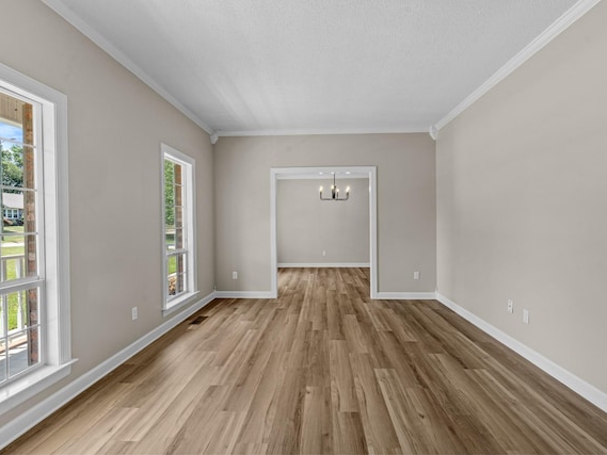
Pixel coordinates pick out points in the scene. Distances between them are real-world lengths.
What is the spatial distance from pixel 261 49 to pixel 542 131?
2.50 metres

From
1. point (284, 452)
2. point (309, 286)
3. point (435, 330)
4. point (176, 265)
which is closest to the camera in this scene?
point (284, 452)

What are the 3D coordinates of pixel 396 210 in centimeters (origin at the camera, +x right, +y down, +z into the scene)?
(151, -27, 508)

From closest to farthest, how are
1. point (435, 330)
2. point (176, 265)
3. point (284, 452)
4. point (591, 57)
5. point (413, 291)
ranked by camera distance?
point (284, 452) < point (591, 57) < point (435, 330) < point (176, 265) < point (413, 291)

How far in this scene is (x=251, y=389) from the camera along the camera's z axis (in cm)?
233

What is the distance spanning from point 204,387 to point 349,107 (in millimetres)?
3571

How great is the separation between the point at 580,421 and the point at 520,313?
1.13 metres

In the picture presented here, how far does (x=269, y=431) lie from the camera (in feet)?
6.08

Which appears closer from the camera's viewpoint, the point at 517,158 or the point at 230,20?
the point at 230,20

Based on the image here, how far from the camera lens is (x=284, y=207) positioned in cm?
925

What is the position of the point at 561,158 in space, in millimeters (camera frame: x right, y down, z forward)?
(2006, -537, 2431)

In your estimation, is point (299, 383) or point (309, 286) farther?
point (309, 286)

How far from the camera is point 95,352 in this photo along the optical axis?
2.46 meters

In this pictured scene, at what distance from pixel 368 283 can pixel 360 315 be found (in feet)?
8.06

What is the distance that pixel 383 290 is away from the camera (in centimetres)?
510

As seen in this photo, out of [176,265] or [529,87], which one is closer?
[529,87]

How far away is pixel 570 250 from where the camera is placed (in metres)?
2.35

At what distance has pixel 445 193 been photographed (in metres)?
4.68

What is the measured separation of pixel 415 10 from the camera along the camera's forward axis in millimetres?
2246

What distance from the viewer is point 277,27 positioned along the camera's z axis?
244cm

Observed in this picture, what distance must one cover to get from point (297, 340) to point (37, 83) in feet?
9.79

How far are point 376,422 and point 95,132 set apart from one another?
293 centimetres

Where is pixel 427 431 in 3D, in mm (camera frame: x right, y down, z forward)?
(733, 1207, 1850)
